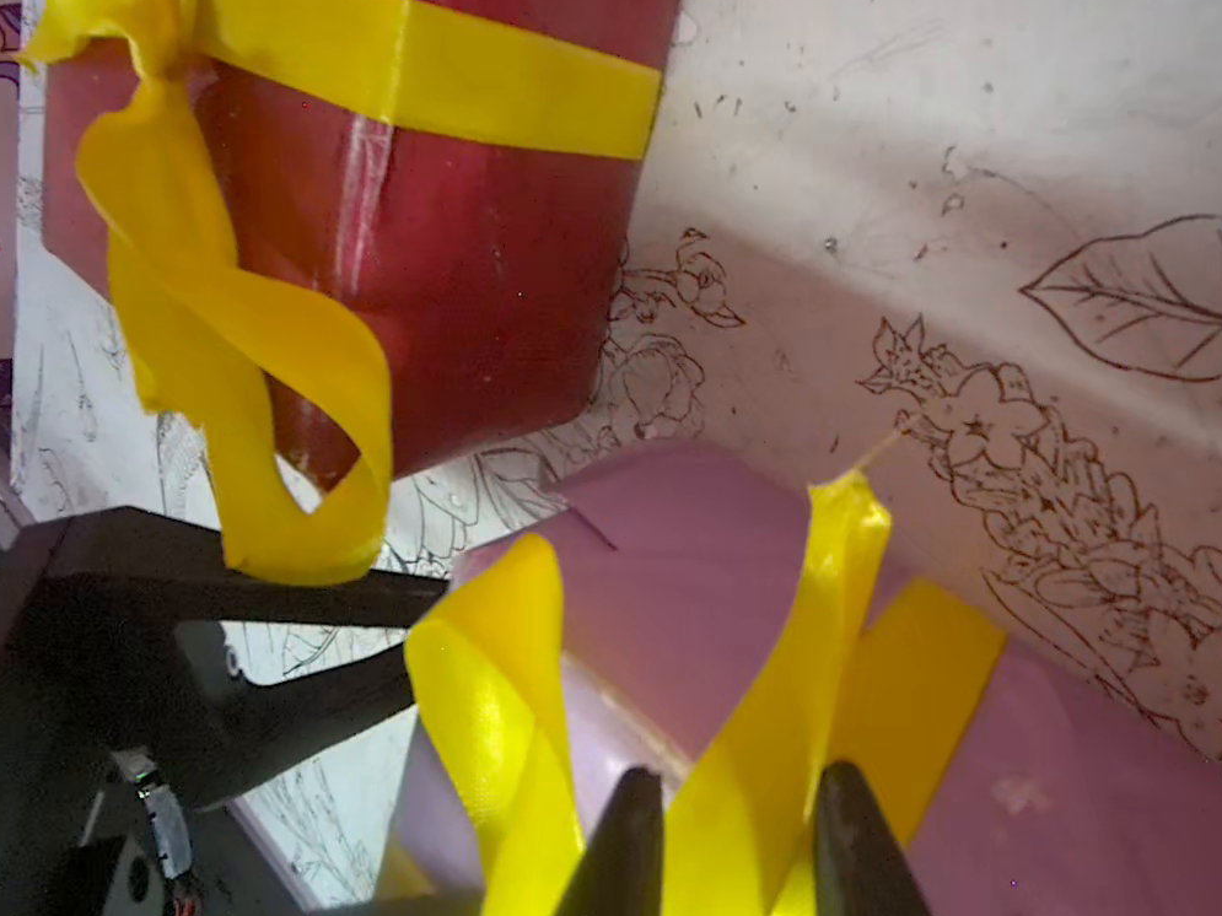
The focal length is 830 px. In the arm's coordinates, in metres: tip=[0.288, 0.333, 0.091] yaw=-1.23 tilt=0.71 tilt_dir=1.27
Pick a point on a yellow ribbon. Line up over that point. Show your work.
Yellow ribbon: pixel (872, 700)
Spot straight below the gripper: (738, 816)
Gap right in the picture ≈ 0.001 m
Gap up in the picture ≈ 0.000 m
Picture right, in the arm's axes = (cos(yaw), sin(yaw)) = (cos(-1.23), sin(-1.23)) = (0.334, -0.942)
Picture up, in the arm's axes = (-sin(yaw), cos(yaw)) = (0.942, 0.334)
Move = gap right × picture right + gap up × picture up = 0.001 × (0.334, -0.942) + 0.000 × (0.942, 0.334) = (0.000, -0.001) m
New position = tip + move = (0.288, 0.333) + (0.000, -0.001) = (0.288, 0.332) m
Length of the move = √(0.000² + (-0.001)²) = 0.001 m
Lined up before the move (within 0.02 m)? 0.001 < 0.02, so yes
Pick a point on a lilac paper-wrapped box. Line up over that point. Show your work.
Lilac paper-wrapped box: pixel (1142, 904)
Spot straight below the gripper: (738, 816)
Gap right in the picture ≈ 0.038 m
Gap up in the picture ≈ -0.017 m
Picture right, in the arm's axes = (cos(yaw), sin(yaw)) = (cos(-1.23), sin(-1.23)) = (0.334, -0.942)
Picture up, in the arm's axes = (-sin(yaw), cos(yaw)) = (0.942, 0.334)
Move = gap right × picture right + gap up × picture up = 0.038 × (0.334, -0.942) + (-0.017) × (0.942, 0.334) = (-0.003, -0.041) m
New position = tip + move = (0.288, 0.333) + (-0.003, -0.041) = (0.285, 0.292) m
Length of the move = √((-0.003)² + (-0.041)²) = 0.041 m
Lined up before the move (within 0.02 m)? 0.041 ≥ 0.02, so no
